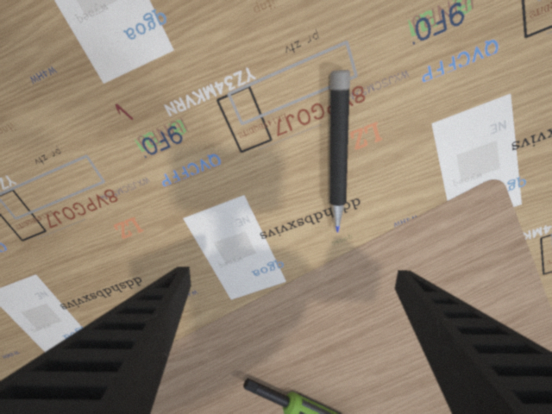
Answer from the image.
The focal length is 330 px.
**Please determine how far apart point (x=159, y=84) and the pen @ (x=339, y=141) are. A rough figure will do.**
110 millimetres

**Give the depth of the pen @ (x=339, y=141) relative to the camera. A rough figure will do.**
195 millimetres

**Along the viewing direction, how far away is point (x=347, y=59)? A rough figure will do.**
186 millimetres

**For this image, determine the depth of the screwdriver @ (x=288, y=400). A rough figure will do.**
291 millimetres

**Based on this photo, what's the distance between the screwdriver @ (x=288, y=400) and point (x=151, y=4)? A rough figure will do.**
311 millimetres

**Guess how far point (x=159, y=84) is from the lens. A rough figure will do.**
191 millimetres

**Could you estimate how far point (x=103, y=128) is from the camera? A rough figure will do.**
202 millimetres

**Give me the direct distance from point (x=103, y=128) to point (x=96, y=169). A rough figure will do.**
28 millimetres

